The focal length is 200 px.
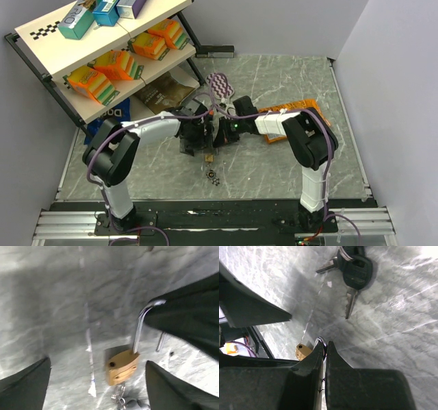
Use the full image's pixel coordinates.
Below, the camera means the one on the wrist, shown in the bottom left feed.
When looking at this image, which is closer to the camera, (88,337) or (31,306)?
(31,306)

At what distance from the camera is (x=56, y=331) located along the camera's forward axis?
5.38 inches

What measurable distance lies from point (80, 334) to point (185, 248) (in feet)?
0.299

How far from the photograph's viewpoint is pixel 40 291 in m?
0.117

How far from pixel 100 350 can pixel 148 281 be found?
65mm

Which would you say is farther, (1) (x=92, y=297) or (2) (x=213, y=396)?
(1) (x=92, y=297)

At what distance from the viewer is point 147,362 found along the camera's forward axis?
0.459 feet

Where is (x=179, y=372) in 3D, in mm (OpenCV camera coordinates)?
(79, 51, 218)

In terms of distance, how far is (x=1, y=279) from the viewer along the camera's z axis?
107 mm

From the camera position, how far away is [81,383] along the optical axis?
0.178 meters

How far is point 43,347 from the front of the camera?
141 millimetres

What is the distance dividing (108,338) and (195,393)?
0.274 feet

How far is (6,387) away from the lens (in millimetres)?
86

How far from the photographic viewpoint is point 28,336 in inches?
5.19

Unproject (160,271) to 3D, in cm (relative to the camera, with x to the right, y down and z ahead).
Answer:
(3.5, -3.8, 13.5)

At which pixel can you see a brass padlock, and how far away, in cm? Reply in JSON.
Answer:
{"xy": [120, 366], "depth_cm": 15.7}

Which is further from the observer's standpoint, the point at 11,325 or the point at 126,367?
the point at 126,367

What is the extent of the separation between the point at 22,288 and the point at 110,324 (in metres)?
0.066
